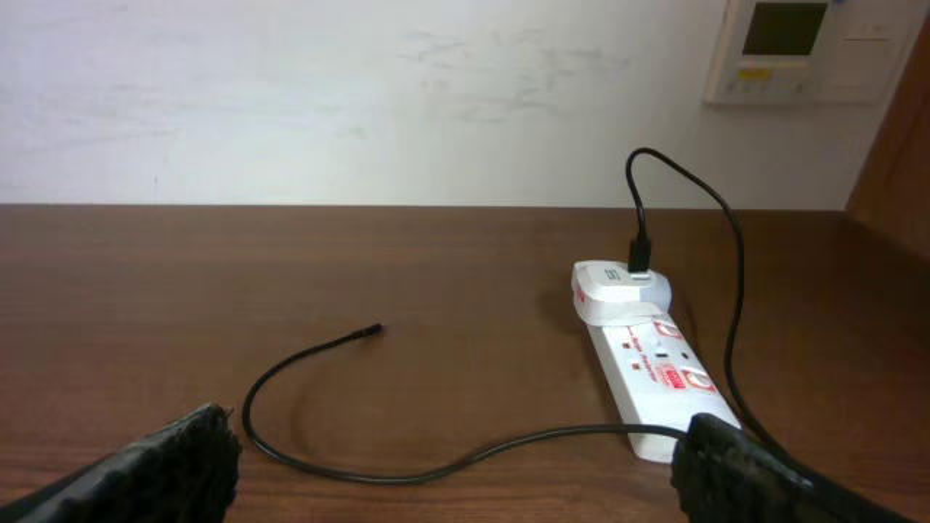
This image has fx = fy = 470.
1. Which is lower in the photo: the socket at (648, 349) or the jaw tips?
the jaw tips
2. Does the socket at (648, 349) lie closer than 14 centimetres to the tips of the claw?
no
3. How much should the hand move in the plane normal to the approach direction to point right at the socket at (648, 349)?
right 13.4 centimetres and down 12.8 centimetres
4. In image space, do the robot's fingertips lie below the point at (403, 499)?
no
